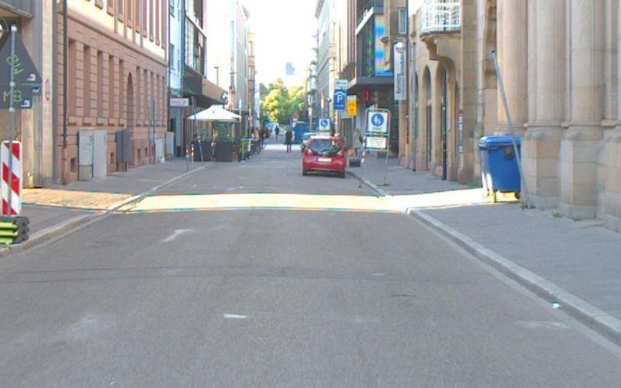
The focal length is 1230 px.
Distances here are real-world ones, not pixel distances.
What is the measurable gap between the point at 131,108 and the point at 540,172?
29.3 metres

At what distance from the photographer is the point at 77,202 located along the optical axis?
91.3 feet

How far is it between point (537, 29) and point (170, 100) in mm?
41845

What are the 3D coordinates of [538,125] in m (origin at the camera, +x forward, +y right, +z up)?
(24.45, 4.53, 1.30)

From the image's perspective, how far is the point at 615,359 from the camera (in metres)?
8.92

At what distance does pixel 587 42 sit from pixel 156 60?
128 ft

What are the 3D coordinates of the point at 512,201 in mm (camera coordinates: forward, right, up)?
(25750, 4216, -145)

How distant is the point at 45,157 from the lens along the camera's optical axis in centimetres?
3181

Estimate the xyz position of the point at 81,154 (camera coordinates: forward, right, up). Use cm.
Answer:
(3671, -686, 113)

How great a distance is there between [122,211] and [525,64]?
9.48m

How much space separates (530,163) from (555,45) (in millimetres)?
2347

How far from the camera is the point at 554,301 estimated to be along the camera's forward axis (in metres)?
12.2

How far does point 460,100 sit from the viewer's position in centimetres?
3738

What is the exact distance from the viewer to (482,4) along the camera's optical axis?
34148mm

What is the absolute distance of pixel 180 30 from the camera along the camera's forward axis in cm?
7226

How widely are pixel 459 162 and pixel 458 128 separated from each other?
963 millimetres

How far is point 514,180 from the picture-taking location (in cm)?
2605

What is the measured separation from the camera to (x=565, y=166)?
70.9ft
